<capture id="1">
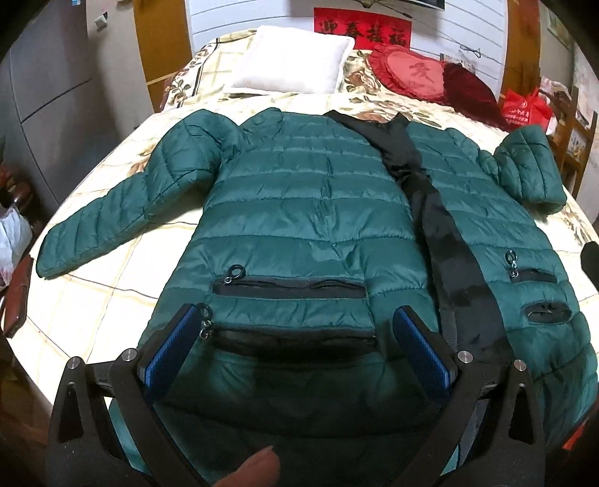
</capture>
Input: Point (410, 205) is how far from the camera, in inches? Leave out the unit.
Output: 7.9
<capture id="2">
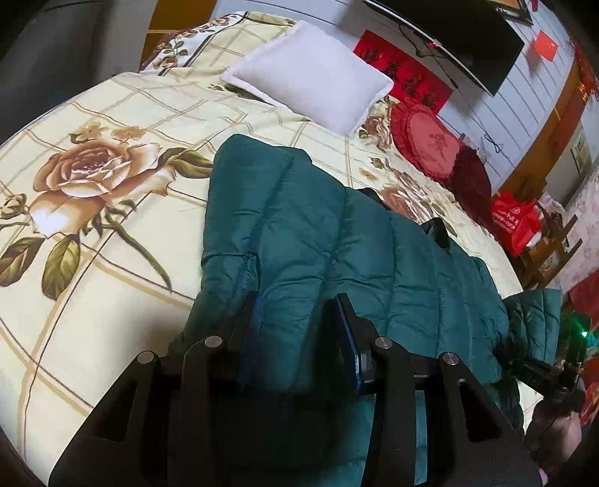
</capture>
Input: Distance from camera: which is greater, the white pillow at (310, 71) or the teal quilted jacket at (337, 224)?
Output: white pillow
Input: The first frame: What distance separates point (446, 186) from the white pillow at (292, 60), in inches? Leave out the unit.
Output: 28.0
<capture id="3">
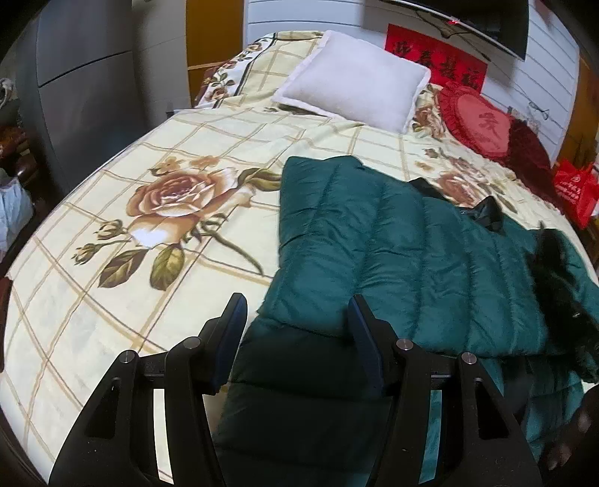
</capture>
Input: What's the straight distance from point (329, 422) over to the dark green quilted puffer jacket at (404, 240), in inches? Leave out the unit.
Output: 5.8
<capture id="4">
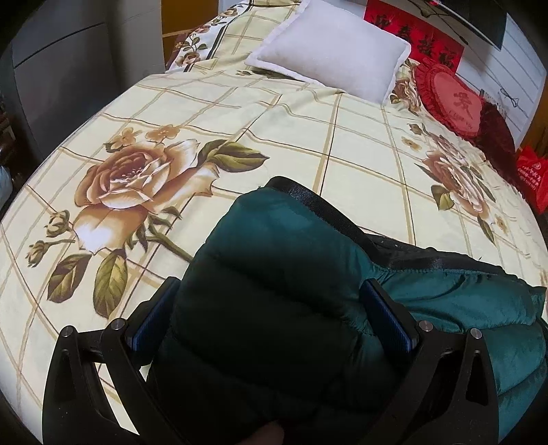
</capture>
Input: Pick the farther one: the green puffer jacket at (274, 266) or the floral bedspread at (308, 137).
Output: floral bedspread
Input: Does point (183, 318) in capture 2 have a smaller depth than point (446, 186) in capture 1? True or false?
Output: True.
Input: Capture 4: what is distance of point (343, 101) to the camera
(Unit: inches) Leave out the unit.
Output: 15.1
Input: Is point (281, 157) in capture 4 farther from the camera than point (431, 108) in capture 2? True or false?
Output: False.
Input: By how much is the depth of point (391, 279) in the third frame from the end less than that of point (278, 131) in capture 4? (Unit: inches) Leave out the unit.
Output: 4.7
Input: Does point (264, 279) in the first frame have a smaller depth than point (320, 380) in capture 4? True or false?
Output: False.
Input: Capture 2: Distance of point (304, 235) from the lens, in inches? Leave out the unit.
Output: 5.5
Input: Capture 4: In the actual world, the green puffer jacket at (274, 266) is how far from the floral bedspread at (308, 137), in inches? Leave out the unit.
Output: 8.5
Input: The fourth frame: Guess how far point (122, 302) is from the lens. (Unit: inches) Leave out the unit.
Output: 4.7
